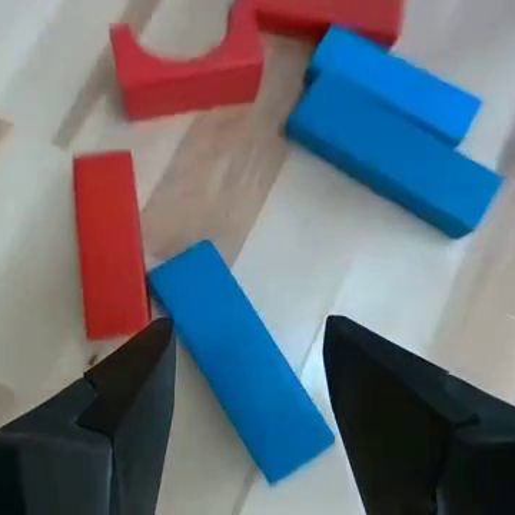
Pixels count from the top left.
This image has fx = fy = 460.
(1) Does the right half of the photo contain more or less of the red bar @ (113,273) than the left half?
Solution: less
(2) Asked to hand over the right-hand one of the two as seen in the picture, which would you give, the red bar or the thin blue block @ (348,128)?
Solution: the thin blue block
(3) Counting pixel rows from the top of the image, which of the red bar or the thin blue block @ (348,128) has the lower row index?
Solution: the thin blue block
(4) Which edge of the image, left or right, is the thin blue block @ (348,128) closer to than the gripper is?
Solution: right
